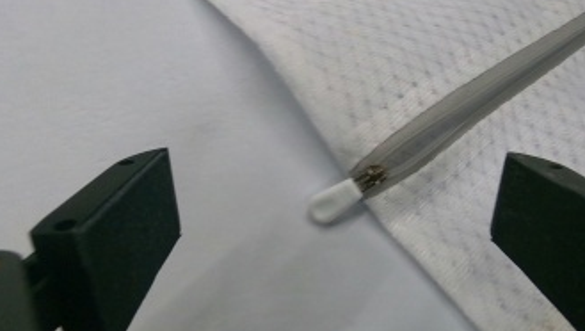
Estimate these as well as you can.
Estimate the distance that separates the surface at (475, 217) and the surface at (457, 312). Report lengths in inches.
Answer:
1.4 in
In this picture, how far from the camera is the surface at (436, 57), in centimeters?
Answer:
16.9 cm
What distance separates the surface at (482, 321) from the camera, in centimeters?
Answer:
12.2 cm
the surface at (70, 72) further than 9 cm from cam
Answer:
yep
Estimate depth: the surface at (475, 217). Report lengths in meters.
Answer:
0.138 m
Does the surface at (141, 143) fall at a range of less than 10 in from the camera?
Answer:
yep
